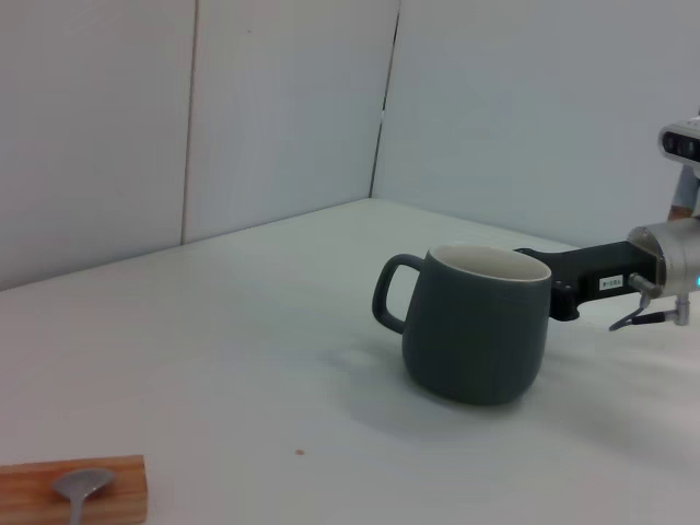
What's farther from the viewpoint: the silver bowl at column 80, row 483 or the point at column 166, row 53? Answer in a sentence. -> I think the point at column 166, row 53.
i need the depth for the point at column 71, row 158
Answer in a sentence. -> Its depth is about 528 mm.
Between the point at column 426, row 424 and the point at column 676, row 245, what's the distance? Answer in a sentence. -> It comes to 226 mm.
Relative to the camera, is the point at column 310, row 94 nearer than the point at column 676, row 245? True or false? -> False
Is it the case that the point at column 426, row 424 lies farther from the camera than the point at column 267, row 245? True or false? -> False
What's the distance from my viewpoint to the point at column 146, row 374? Tell me briefly. -> Roughly 420 mm.
Any idea how far the silver bowl at column 80, row 483 is from the point at column 267, row 245? Answer in a sentence. -> They're about 451 mm apart.
